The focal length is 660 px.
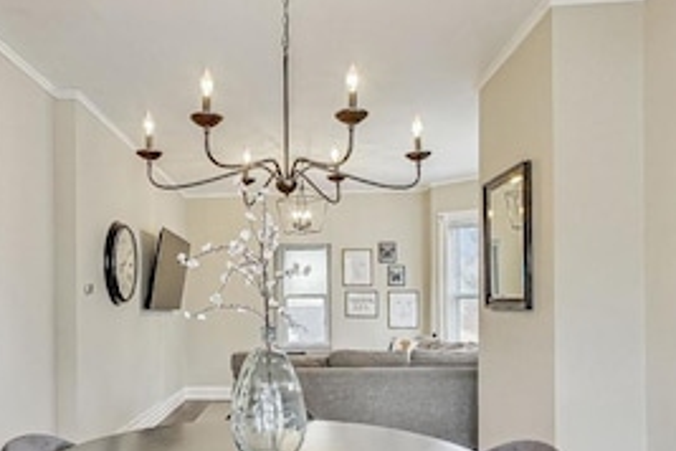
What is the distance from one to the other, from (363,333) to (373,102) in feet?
12.8

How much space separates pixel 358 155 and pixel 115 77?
2.83 meters

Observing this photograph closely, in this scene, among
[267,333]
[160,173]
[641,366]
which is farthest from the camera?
[160,173]

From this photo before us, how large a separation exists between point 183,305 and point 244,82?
4373 millimetres

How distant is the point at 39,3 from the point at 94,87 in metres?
1.21

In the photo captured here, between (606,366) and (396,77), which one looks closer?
(606,366)

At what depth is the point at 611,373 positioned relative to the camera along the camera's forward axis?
313 cm

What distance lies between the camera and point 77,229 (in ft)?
14.1

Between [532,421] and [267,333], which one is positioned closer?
[267,333]

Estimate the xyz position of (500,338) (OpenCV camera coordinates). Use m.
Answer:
(0.92, 0.69, 3.93)

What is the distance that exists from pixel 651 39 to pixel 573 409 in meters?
1.68

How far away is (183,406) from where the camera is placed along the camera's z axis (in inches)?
290

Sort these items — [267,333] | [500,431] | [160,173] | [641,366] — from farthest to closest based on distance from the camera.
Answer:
[160,173] > [500,431] > [641,366] > [267,333]

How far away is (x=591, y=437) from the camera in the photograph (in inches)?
121

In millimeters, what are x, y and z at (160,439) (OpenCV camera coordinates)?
(-618, 742, 2142)

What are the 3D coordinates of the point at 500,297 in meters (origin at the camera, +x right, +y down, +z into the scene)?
(0.91, 0.45, 3.92)

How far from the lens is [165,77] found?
4167 mm

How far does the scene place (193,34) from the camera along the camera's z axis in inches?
140

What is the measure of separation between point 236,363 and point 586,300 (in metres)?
3.19

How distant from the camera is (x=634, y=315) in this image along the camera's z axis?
10.4 feet

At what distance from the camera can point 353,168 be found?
7099mm

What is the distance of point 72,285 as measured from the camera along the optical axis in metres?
4.21
